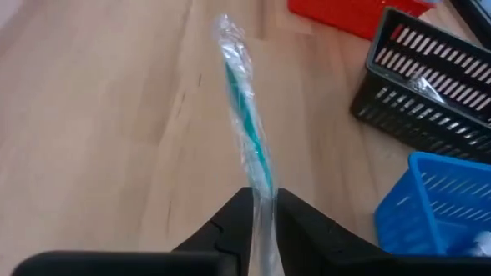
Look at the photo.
Operator: The gripper should line up with the black bin at (460,128); which way should it move sideways?
Robot: right
Operator: Where the blue bin at (447,203) currently is, that's where the black bin at (460,128) should go; what's the move in the camera's left/right, up/down and forward/back directions? (Unit: mm) Roughly is fine.
Robot: left: 21 millimetres / down: 51 millimetres / back: 16 millimetres
